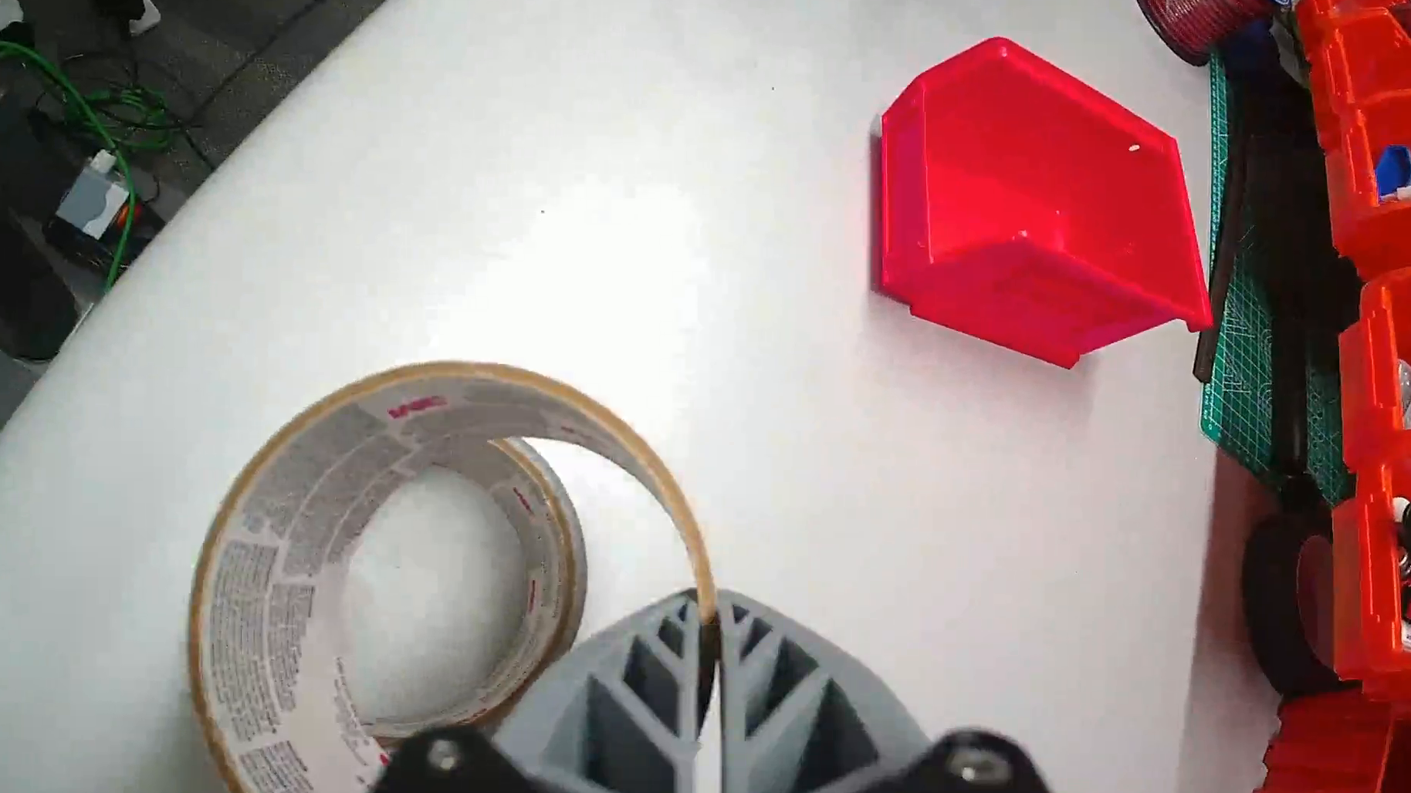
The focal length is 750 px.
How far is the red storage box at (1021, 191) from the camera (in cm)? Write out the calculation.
True size ≈ 15.6 cm
Edge pixels: (990, 40), (1058, 363)
Apparent size = √((1058 - 990)² + (363 - 40)²) = 330 px
Distance = focal length · true size / apparent size = 750 · 15.6 / 330 = 35.5 cm
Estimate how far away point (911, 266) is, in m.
0.32
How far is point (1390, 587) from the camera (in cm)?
26.4
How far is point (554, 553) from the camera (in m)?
0.23
